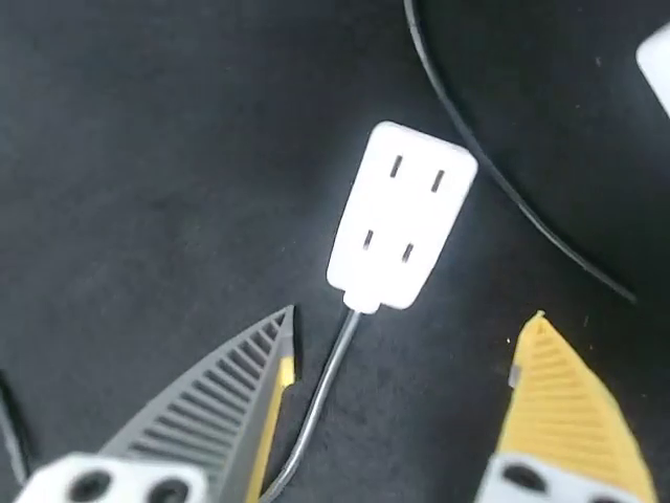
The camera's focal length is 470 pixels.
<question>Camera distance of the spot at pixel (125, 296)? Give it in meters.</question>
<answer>Close to 0.167 meters.</answer>
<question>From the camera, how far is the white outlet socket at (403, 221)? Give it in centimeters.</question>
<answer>Around 14.7 centimeters.</answer>
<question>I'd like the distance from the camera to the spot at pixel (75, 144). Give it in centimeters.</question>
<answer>Depth: 15.3 centimeters.</answer>
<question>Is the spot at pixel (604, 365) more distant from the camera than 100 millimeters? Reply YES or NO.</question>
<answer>YES</answer>
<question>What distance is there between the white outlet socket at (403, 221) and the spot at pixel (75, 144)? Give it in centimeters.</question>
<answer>That's roughly 10.7 centimeters.</answer>
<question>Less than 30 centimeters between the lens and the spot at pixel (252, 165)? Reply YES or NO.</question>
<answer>YES</answer>
